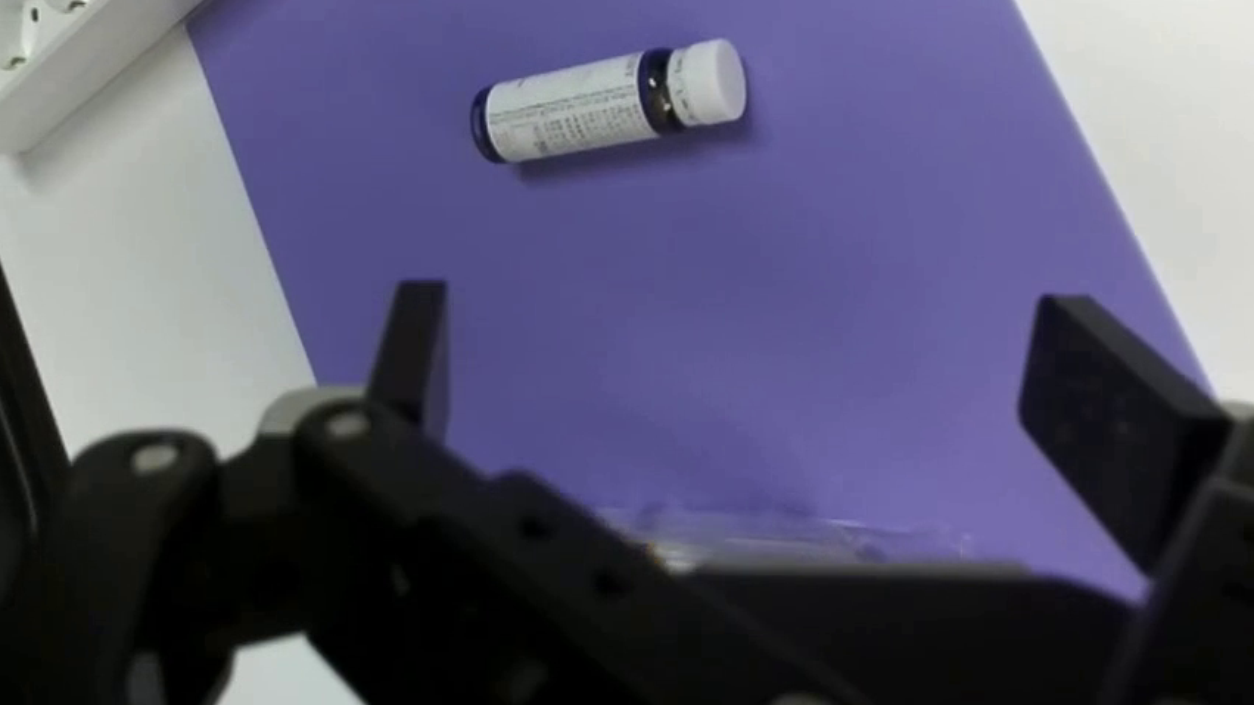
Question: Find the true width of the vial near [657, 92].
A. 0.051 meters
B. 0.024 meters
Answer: B.

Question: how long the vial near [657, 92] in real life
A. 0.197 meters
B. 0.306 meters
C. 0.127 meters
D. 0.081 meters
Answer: D.

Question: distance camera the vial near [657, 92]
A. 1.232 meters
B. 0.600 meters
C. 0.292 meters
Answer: C.

